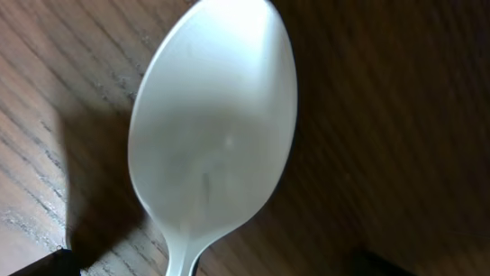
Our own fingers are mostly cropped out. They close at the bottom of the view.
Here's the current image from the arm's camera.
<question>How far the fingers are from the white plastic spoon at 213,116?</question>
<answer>The fingertips are 0.051 metres from the white plastic spoon at 213,116.</answer>
